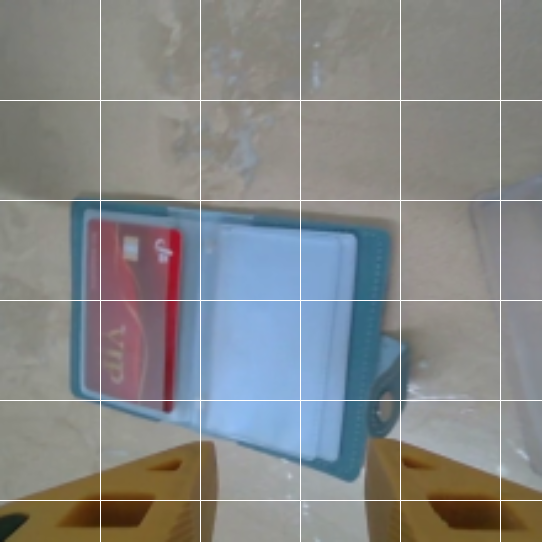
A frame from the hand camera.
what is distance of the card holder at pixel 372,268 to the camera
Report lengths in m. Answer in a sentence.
The distance from the camera to the card holder at pixel 372,268 is 0.184 m.
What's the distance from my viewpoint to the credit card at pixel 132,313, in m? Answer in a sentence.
The depth at the credit card at pixel 132,313 is 0.226 m.
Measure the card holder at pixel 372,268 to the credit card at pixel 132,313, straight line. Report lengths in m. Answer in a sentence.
The straight-line distance between the card holder at pixel 372,268 and the credit card at pixel 132,313 is 0.115 m.
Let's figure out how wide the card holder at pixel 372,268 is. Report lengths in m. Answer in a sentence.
In reality, the card holder at pixel 372,268 is 0.103 m wide.
